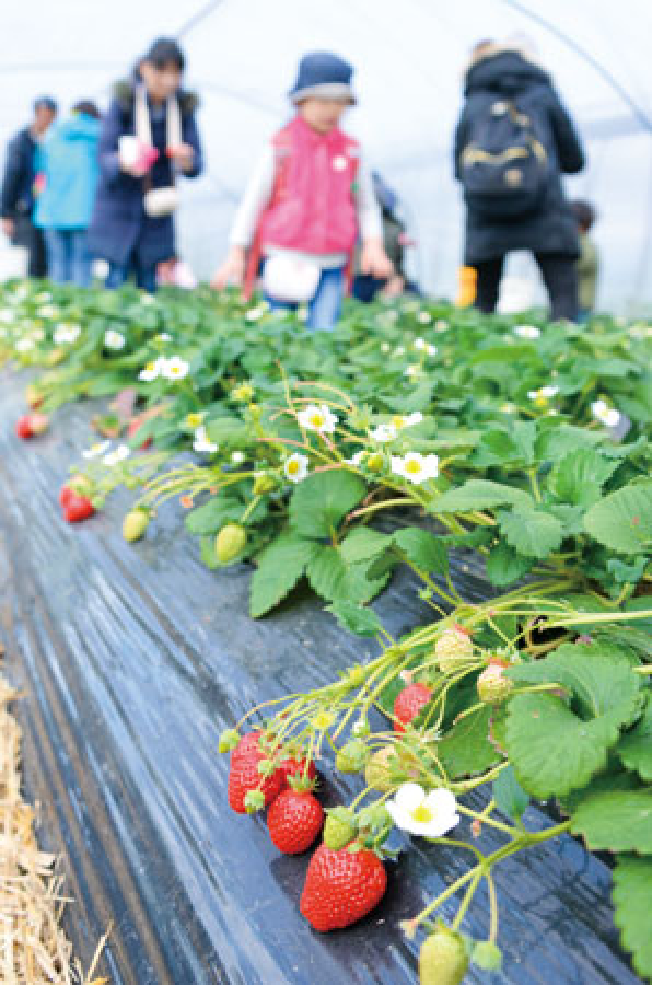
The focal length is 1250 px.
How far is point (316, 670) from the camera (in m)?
2.479
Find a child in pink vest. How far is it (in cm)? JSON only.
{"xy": [309, 204], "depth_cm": 414.9}
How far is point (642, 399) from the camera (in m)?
3.012
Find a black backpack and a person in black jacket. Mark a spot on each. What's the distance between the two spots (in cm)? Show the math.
Black backpack: at (504, 163), depth ≈ 424.9 cm
Person in black jacket: at (554, 204), depth ≈ 435.5 cm
Offset in the image plane ≈ 22.4 cm
Depth offset = 435.5 - 424.9 = 10.6 cm
Straight-line distance = √(offset in the image plane² + depth offset²) = √(22.4² + 10.6²) = 24.8 cm
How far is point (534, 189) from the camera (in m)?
4.264
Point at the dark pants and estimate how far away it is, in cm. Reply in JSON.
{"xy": [552, 281], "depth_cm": 447.7}
